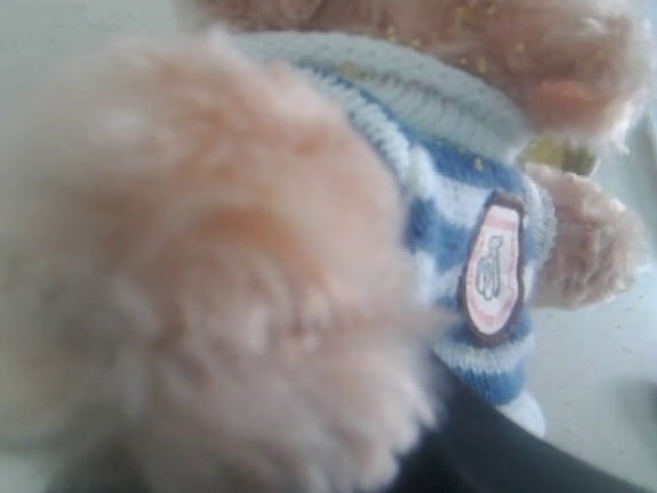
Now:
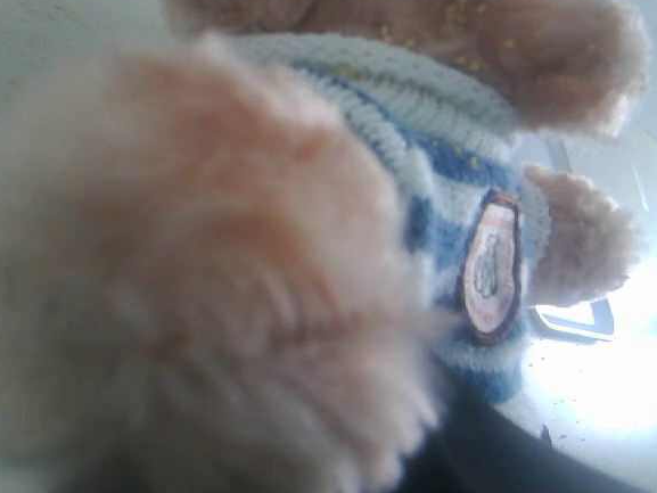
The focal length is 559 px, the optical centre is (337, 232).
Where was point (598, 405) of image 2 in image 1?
out of view
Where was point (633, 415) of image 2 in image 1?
out of view
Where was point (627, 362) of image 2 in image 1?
out of view
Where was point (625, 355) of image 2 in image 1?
out of view
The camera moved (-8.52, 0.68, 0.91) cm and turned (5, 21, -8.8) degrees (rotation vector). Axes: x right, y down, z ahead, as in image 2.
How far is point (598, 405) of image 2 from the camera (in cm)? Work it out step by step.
Match in image 1: out of view, so can't triangulate
Depth ≈ 53.6 cm
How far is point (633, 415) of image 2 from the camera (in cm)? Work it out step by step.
Match in image 1: out of view, so can't triangulate
Depth ≈ 58.9 cm
